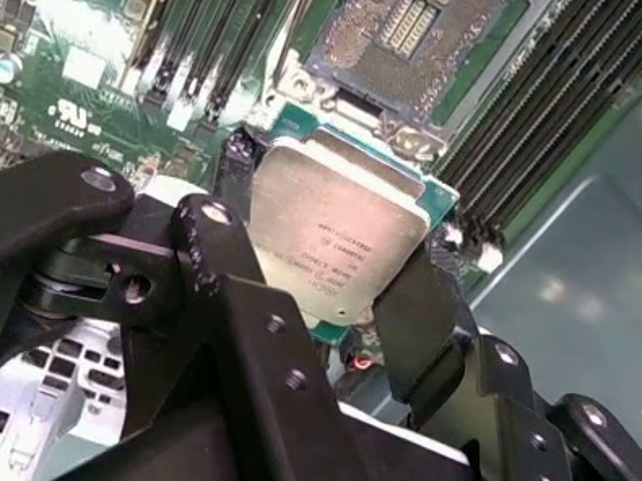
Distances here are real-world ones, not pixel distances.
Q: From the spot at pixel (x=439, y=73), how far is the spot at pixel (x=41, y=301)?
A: 17.6cm
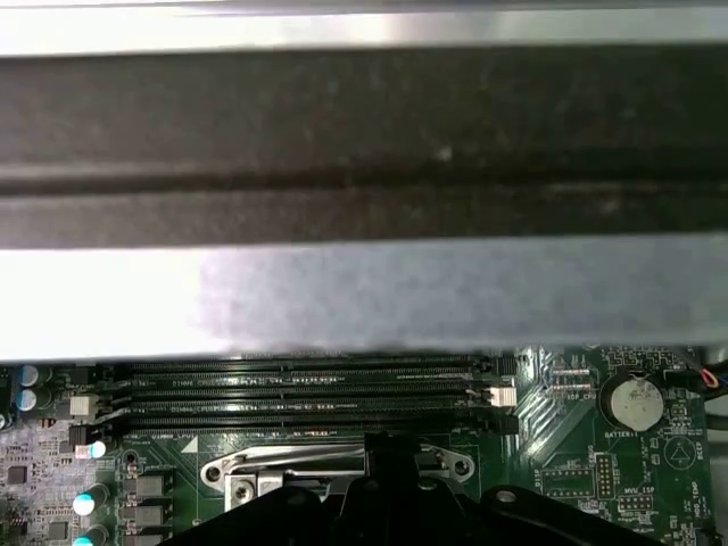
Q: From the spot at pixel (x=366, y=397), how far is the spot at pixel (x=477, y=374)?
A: 4.2cm
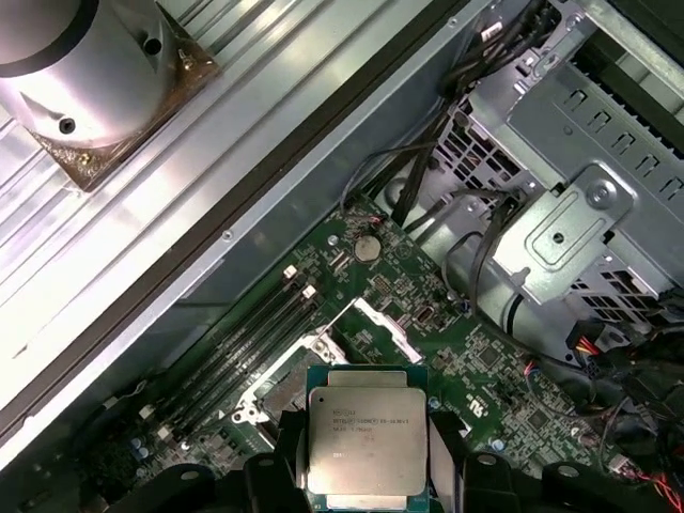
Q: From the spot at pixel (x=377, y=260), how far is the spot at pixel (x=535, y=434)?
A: 17.6cm
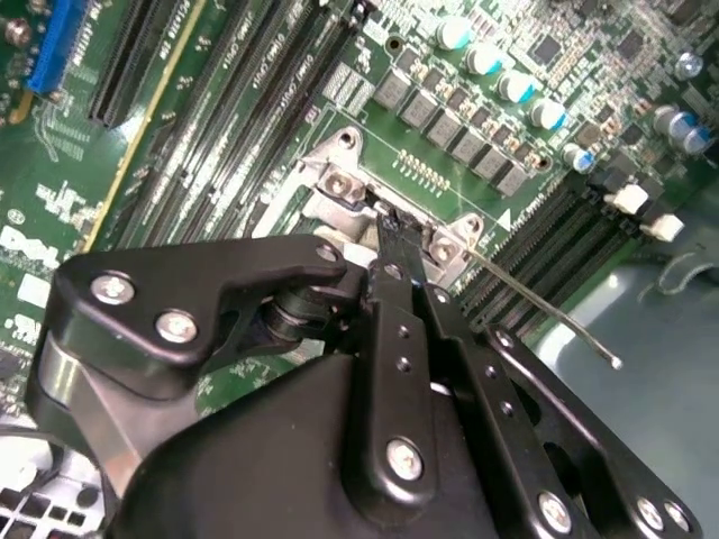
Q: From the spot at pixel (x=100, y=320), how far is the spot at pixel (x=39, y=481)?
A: 24.5cm
